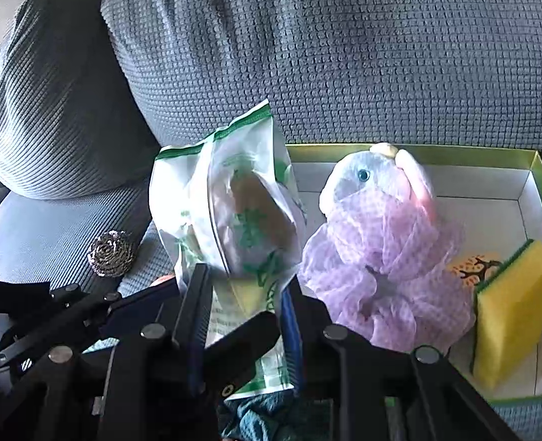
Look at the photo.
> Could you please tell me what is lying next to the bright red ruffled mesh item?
The ruffled mesh item is actually pale purple rather than bright red, and a soft-looking pale blue and white item is right by it.
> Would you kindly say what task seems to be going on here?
The gripper seems to be picking up or moving a white and green packet at the edge of a box of assorted items.
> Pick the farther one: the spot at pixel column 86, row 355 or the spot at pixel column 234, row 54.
spot at pixel column 234, row 54
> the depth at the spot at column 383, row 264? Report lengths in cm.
16.6
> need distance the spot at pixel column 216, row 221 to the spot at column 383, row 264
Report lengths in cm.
10.3
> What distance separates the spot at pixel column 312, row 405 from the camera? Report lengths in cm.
19.3
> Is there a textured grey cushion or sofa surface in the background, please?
Yes, a textured grey cushioned surface is visible in the background.
